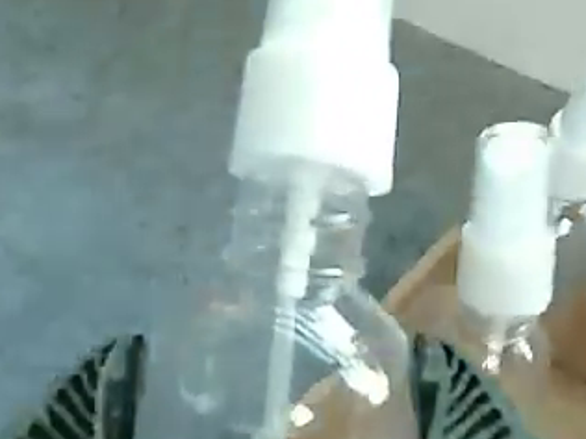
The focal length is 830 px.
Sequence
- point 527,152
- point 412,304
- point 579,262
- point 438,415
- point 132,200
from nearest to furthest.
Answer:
point 438,415, point 527,152, point 579,262, point 412,304, point 132,200

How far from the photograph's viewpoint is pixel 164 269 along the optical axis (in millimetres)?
333

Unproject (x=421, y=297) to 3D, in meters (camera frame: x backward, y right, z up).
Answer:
(-0.295, 0.046, -0.027)

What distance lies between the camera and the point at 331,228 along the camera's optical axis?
0.11 m

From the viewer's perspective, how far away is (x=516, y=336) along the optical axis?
0.20 metres

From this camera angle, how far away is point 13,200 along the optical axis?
349 millimetres

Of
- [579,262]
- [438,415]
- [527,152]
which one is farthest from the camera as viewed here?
[579,262]

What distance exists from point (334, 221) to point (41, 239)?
0.25 m

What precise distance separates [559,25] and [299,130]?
0.36m

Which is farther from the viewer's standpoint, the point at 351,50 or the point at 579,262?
the point at 579,262

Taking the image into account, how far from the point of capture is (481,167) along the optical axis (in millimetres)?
185

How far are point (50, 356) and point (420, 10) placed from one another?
283 mm

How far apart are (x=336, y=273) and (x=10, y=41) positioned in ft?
1.17

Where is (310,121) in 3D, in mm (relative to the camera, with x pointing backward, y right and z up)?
(-105, 2, 12)

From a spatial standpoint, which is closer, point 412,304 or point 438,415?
point 438,415

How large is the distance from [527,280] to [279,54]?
0.349ft

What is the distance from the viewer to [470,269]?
0.647 feet

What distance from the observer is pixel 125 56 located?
423 millimetres

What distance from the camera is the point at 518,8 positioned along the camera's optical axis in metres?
0.43

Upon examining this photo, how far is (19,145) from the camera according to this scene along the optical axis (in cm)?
37.1

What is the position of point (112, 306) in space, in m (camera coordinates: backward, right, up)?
(-0.318, -0.068, -0.033)

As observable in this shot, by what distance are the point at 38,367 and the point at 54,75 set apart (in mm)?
166

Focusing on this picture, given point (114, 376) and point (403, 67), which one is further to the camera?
point (403, 67)
